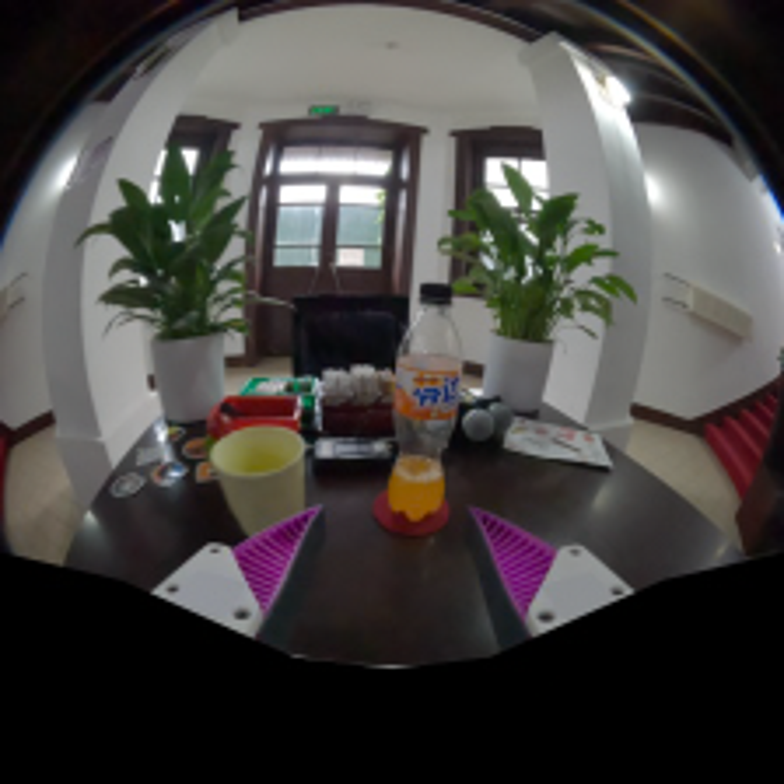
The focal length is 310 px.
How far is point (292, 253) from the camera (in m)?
3.168
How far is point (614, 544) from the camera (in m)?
0.206
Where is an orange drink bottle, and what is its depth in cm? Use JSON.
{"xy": [428, 369], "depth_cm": 22.9}
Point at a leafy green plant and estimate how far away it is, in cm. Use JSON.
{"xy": [544, 299], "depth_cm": 47.0}
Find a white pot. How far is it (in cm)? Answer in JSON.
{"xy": [190, 372], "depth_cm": 37.7}
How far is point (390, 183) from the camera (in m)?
3.063
